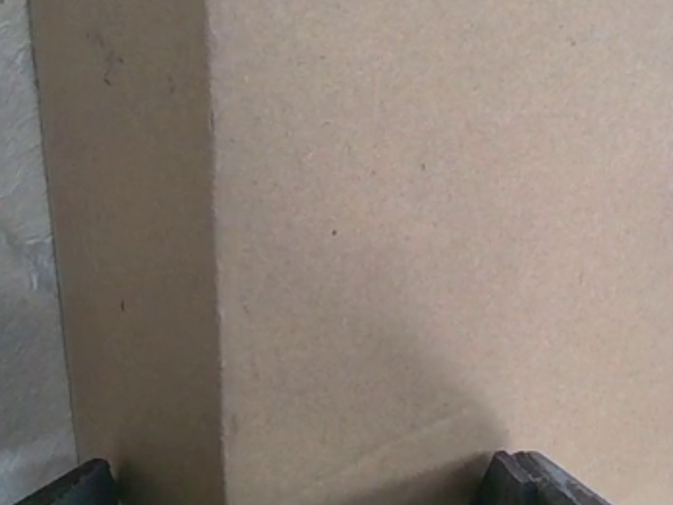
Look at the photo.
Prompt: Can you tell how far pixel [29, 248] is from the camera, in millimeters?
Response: around 151mm

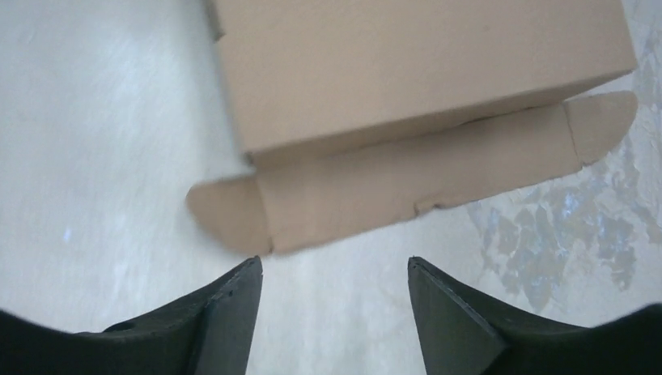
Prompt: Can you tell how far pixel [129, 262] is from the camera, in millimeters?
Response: around 223mm

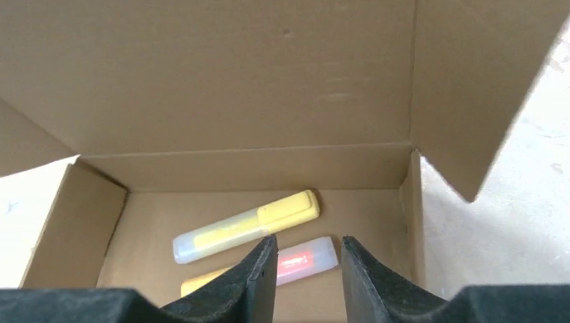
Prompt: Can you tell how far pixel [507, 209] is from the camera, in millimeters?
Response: around 244mm

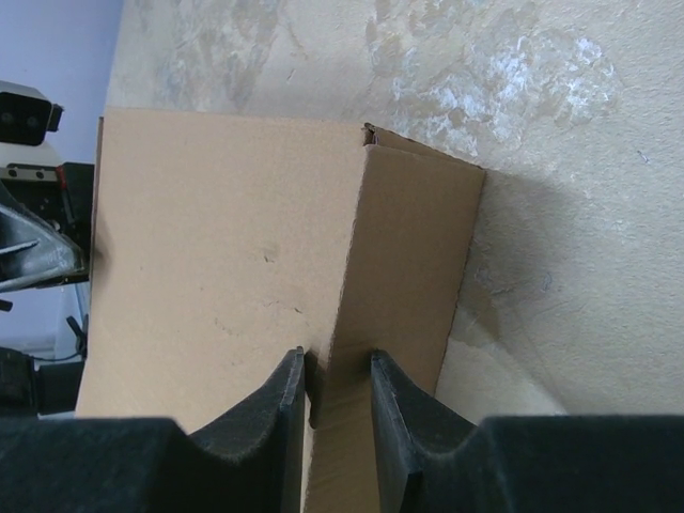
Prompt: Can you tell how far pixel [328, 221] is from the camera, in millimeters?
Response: around 138mm

